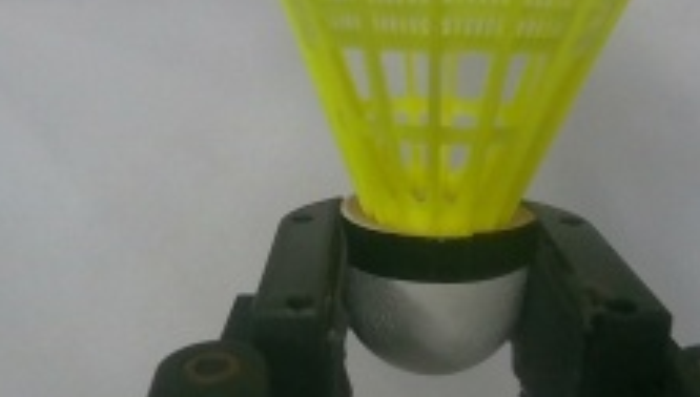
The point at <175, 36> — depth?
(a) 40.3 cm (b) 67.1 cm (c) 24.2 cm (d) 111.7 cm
c
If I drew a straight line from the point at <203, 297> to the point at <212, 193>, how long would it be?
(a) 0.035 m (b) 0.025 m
a
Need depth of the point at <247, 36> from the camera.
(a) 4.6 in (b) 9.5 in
b
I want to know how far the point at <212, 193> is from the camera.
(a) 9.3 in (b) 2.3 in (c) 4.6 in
a
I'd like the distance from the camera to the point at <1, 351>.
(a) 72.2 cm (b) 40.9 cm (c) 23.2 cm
c
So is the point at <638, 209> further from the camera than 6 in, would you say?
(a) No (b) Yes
b
